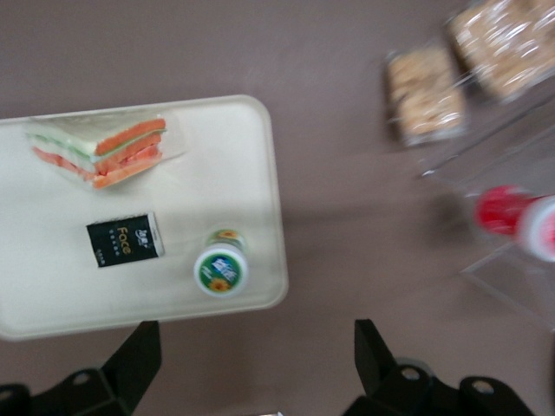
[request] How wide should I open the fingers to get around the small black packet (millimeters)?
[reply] Around 52 mm
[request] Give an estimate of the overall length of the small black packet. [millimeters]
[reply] Around 75 mm
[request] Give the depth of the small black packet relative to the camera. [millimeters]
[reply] Around 382 mm
